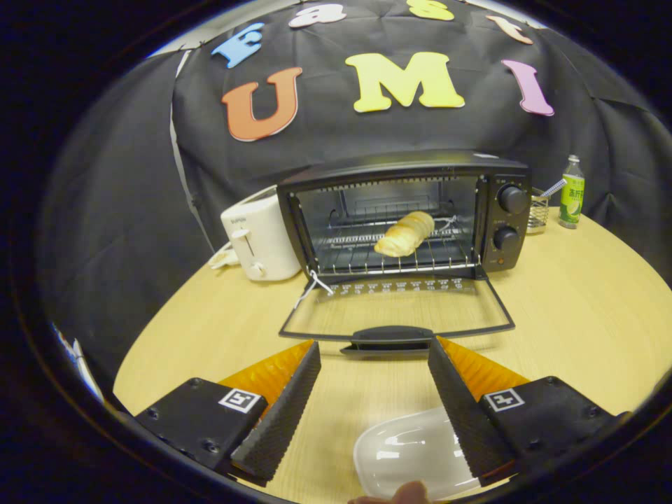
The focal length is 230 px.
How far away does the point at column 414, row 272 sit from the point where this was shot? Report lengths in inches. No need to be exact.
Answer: 12 in
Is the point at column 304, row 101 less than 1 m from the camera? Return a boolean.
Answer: True
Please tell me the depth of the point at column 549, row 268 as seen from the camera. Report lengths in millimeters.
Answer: 239 mm
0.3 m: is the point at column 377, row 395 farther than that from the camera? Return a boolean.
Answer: False
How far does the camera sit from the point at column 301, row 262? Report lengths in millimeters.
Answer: 340 mm
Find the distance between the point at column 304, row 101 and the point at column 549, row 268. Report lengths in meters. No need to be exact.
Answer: 0.77 m
